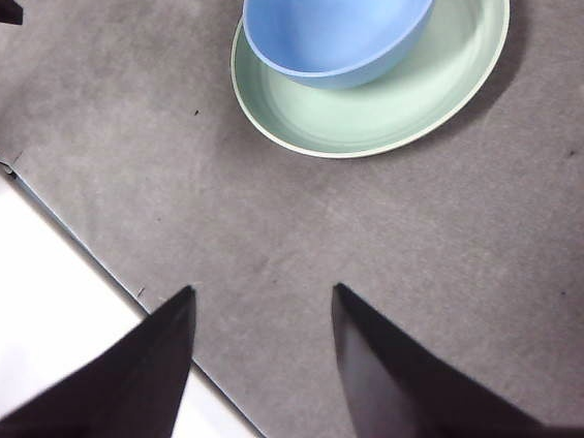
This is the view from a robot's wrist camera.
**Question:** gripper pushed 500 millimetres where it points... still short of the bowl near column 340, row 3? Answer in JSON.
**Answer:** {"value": false}

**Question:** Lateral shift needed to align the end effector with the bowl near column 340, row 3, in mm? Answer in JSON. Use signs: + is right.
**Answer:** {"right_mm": 62}

